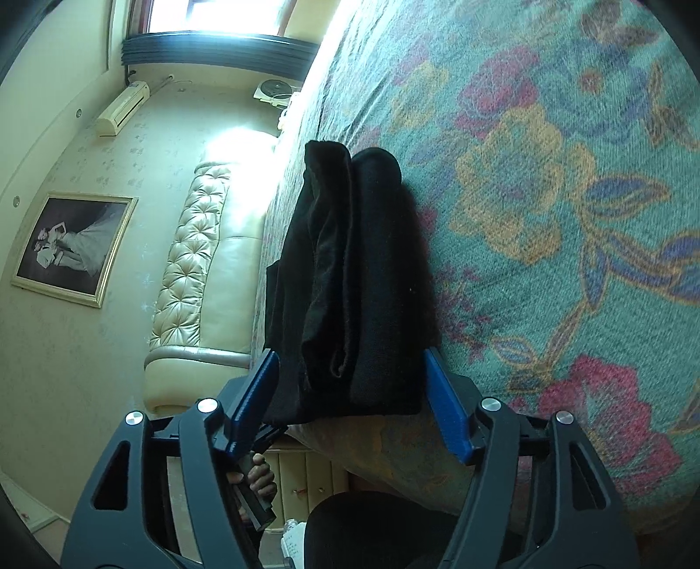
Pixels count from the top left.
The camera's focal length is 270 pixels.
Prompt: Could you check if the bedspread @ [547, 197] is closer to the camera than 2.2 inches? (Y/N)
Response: N

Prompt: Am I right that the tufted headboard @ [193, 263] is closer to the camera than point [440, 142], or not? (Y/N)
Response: N

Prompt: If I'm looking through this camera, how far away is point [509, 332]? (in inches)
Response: 4.0 inches

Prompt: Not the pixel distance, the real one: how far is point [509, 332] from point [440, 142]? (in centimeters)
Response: 12.4 centimeters

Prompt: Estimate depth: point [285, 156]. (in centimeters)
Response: 107.1 centimeters

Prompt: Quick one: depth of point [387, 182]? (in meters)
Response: 0.166 meters

